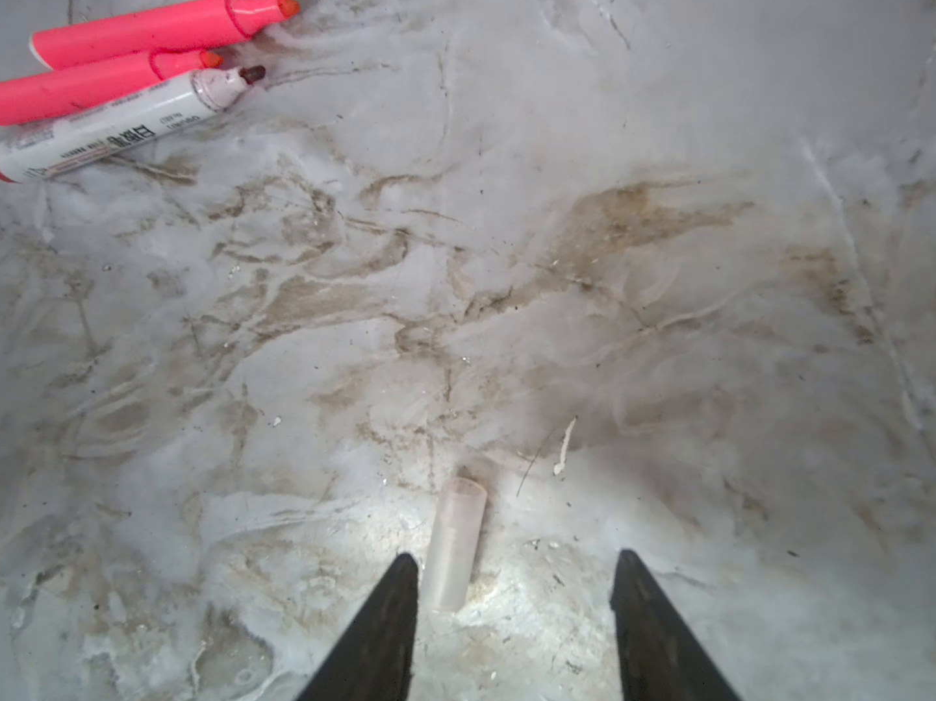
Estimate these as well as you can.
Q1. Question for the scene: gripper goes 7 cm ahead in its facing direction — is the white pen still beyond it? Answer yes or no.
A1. Yes

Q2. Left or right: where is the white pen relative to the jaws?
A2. left

